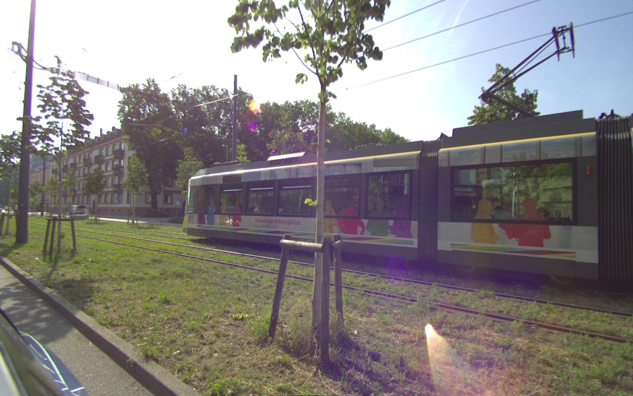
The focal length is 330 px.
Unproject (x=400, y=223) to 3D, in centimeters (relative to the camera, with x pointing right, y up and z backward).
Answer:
(229, -68, -847)

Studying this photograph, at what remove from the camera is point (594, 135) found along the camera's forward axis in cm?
613

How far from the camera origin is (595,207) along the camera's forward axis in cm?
616

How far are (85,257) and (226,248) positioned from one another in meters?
4.91

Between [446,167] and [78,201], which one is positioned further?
[78,201]

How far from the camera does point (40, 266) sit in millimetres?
7949

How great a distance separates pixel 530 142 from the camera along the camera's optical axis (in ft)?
22.3

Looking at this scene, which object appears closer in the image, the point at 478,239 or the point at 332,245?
the point at 478,239

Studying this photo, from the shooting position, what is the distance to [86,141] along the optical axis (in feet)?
33.6

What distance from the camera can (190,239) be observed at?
17.1 meters

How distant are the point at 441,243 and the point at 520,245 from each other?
159 cm

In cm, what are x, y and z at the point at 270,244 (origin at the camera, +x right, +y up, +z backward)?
(-143, -162, -1151)

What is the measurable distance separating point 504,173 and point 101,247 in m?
13.9

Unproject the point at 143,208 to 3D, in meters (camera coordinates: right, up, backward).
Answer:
(-29.81, -2.02, -58.31)

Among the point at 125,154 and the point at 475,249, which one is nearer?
the point at 475,249

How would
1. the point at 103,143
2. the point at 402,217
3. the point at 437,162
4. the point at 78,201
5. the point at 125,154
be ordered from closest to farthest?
the point at 437,162, the point at 402,217, the point at 125,154, the point at 103,143, the point at 78,201

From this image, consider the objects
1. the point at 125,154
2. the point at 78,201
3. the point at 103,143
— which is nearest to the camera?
the point at 125,154

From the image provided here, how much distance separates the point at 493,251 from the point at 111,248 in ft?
41.4

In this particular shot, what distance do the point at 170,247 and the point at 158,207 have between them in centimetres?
5204

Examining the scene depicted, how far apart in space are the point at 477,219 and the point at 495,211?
16.2 inches

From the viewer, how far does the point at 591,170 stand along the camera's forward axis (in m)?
7.94

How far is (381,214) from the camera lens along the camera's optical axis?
8884 millimetres

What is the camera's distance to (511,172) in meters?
6.89
